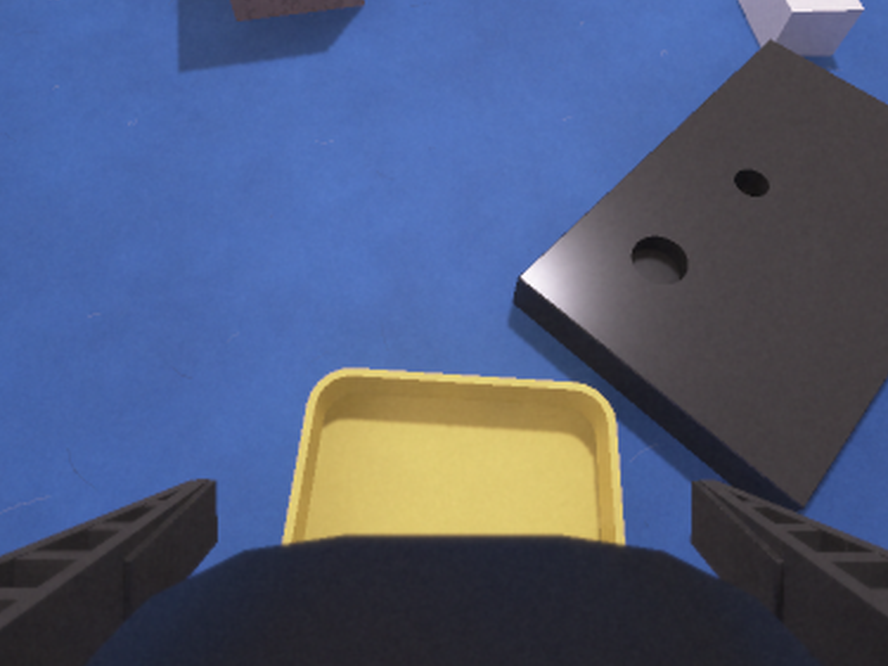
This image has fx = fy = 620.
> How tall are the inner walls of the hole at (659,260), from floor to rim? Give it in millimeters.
about 8 millimeters
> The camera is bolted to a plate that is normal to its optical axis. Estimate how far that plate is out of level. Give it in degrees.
about 25 degrees
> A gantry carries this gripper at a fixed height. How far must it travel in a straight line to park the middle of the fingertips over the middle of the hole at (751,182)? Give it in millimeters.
about 166 millimeters
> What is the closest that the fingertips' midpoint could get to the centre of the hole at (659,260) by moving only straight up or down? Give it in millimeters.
about 115 millimeters
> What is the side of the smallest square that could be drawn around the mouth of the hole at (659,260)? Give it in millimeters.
about 19 millimeters
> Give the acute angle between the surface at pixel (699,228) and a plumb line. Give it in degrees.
about 90 degrees
